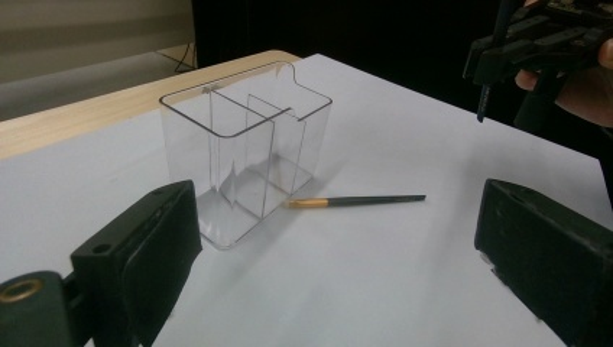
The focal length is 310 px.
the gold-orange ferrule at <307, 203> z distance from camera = 27.8 cm
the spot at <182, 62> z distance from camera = 183.9 cm
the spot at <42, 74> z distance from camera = 116.8 cm
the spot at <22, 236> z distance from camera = 21.3 cm
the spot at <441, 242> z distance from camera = 27.6 cm
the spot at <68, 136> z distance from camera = 33.4 cm
